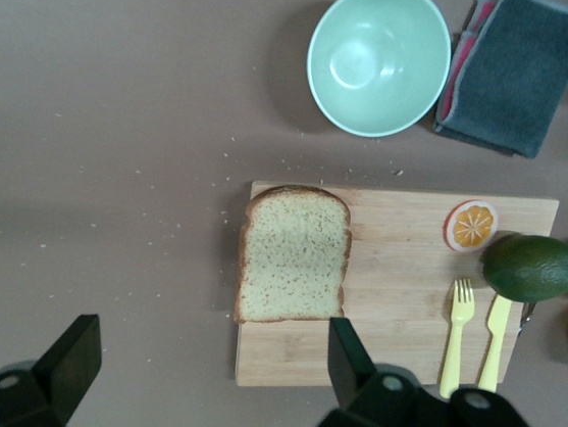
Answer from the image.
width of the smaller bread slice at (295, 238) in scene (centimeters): 11
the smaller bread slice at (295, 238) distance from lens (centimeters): 38
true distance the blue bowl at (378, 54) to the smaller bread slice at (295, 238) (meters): 0.18
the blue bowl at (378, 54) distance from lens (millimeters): 352
